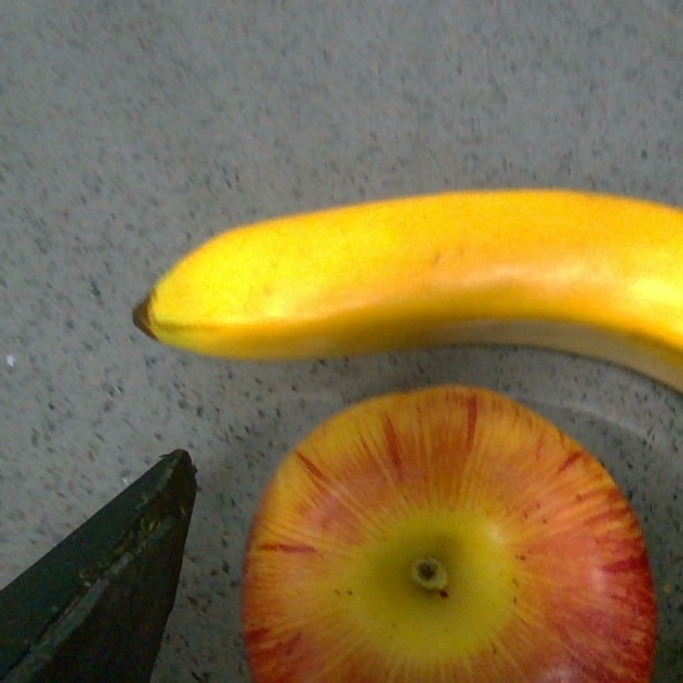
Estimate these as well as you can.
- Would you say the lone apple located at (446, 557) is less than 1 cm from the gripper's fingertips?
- No.
